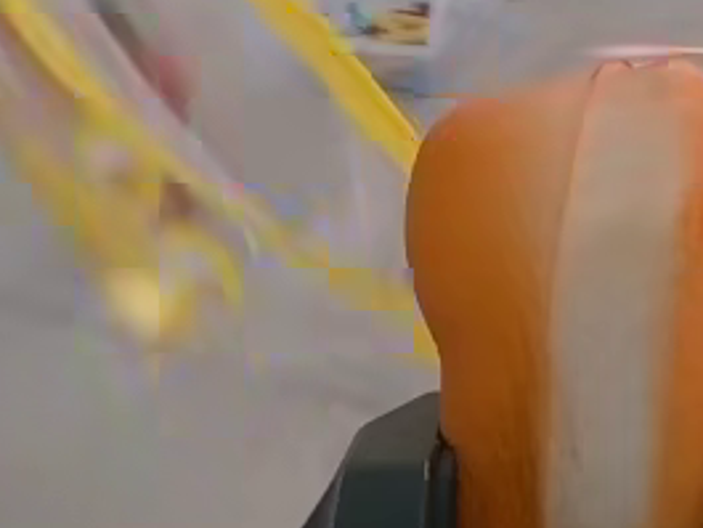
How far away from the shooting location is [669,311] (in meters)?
0.070

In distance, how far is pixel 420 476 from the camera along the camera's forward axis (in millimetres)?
72

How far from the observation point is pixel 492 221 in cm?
7.6

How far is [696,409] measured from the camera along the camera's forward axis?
0.223 ft

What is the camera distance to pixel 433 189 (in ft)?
0.267

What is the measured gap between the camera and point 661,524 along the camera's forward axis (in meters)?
0.066

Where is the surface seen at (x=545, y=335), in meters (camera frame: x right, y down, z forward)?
(0.013, 0.005, 0.071)

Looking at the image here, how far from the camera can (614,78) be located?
0.079m

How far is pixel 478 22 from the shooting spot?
483mm

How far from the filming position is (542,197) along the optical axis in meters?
0.074

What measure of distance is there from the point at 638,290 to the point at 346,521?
0.083 feet

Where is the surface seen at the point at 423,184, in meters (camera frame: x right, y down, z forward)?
(0.006, -0.006, 0.083)

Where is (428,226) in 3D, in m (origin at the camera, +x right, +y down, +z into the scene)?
(0.006, -0.003, 0.080)
